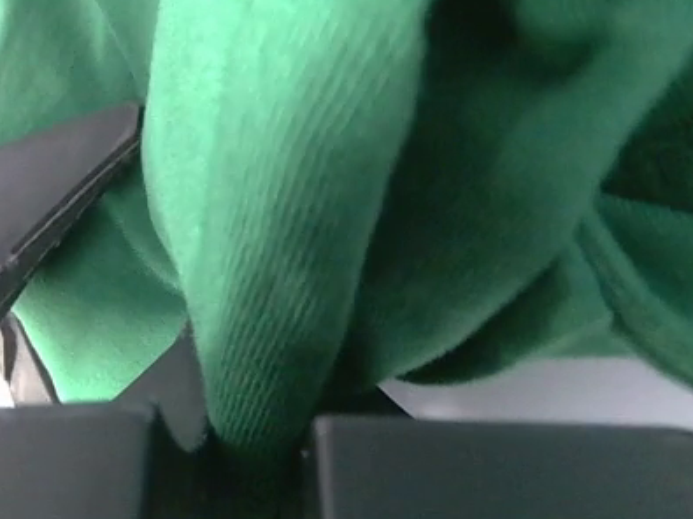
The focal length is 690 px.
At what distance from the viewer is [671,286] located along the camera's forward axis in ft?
0.314

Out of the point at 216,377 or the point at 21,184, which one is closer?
the point at 216,377

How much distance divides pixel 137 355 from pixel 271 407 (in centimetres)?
10.0

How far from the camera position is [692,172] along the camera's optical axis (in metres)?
0.094

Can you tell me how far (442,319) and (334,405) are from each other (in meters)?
0.019

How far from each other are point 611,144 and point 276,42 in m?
0.043

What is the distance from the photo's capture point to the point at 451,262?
91mm

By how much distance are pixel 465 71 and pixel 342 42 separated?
0.075 ft

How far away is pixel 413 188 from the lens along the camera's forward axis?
0.296ft

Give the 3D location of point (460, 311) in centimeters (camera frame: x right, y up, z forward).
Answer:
(1.5, -0.7, 9.3)

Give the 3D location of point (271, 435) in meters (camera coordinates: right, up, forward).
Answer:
(-0.009, -0.021, 0.084)

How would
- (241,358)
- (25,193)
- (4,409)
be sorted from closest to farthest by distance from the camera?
(4,409) < (241,358) < (25,193)

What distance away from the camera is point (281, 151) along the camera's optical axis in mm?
73

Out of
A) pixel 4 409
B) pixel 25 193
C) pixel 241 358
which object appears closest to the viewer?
pixel 4 409

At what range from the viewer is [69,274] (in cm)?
17.2

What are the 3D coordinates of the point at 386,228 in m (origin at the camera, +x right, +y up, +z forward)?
(0.005, 0.004, 0.092)

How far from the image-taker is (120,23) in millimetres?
154

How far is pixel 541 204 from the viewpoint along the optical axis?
87 millimetres

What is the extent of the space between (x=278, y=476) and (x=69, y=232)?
108 millimetres

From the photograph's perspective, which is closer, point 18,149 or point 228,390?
point 228,390

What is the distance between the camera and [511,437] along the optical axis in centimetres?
3.6

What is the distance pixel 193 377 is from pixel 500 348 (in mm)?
47

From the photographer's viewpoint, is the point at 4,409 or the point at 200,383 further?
the point at 200,383
